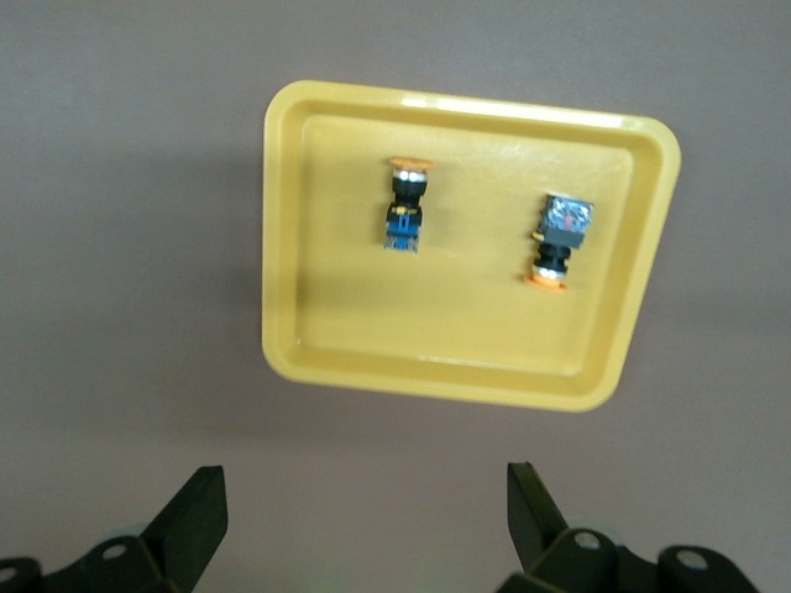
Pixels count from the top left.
[request] Give the lateral move that would center the gripper on the yellow tray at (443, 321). Answer in inches.
[reply] right 2.2
[request] How far is the yellow tray beyond where the jaws currently end, along the gripper axis? Answer in inches. Just the number.
[reply] 11.6
